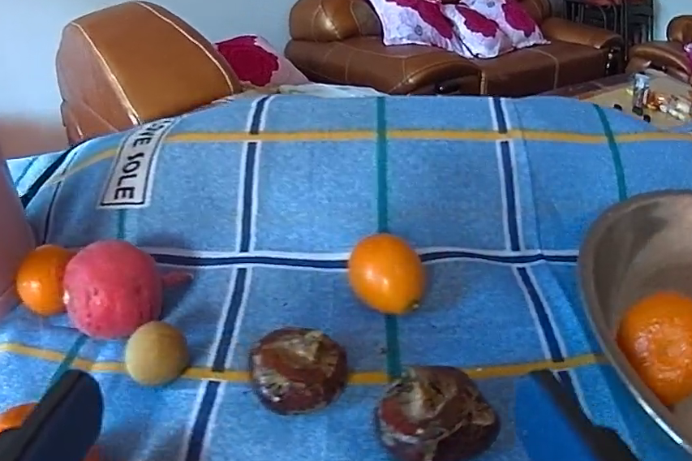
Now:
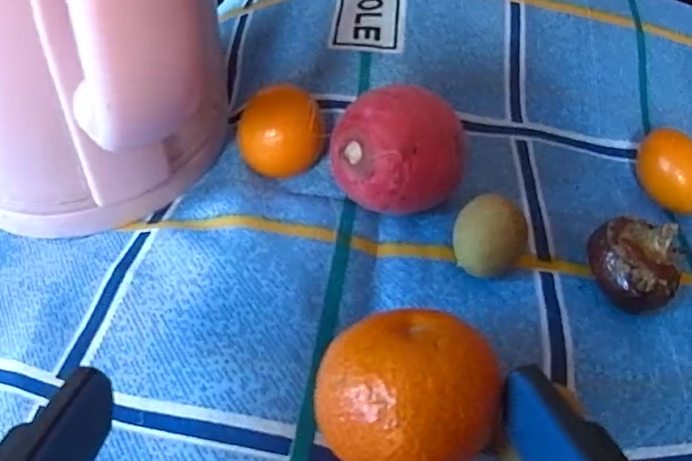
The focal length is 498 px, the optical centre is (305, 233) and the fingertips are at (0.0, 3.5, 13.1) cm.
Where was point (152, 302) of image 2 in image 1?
out of view
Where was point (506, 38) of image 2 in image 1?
[241, 177]
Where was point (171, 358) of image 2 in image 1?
out of view
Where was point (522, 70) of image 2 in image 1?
[254, 204]
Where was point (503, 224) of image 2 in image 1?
[147, 346]
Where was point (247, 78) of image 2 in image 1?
[52, 235]
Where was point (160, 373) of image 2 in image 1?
out of view
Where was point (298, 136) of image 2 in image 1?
[48, 285]
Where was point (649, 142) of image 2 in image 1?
[359, 251]
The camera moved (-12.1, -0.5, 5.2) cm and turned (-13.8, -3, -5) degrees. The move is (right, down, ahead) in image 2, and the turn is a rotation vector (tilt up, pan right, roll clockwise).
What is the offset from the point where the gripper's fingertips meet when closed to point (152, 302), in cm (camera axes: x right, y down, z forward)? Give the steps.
Same point in image 1: out of view, so can't triangulate
Depth by eye ~ 16.2 cm
Right of the camera ~ -5.2 cm
Down from the camera ~ 2.3 cm
Offset = (right, down, depth) - fingertips = (-5.2, 2.3, 16.2) - (0.0, 3.5, 13.1) = (-5.2, -1.2, 3.1) cm
Would closing now pinch that exact spot? no
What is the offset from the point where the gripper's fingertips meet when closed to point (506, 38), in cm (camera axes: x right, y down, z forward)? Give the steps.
Same point in image 1: (241, 177)
Lens distortion: too large to triangulate
Depth by eye ~ 22.7 cm
Right of the camera ~ 10.4 cm
Down from the camera ~ -10.0 cm
Offset = (right, down, depth) - fingertips = (10.4, -10.0, 22.7) - (0.0, 3.5, 13.1) = (10.4, -13.5, 9.6) cm
Would closing now pinch that exact spot? no
